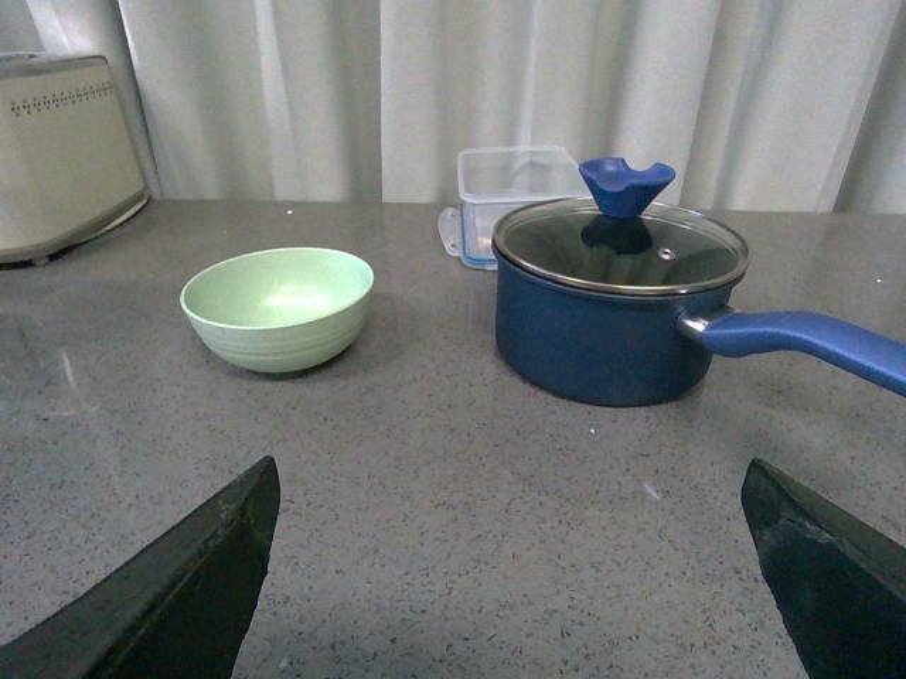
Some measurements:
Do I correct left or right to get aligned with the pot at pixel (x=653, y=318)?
The pot at pixel (x=653, y=318)? right.

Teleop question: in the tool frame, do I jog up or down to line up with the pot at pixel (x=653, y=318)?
You'd move down.

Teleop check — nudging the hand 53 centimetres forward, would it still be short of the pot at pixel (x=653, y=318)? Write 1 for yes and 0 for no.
0

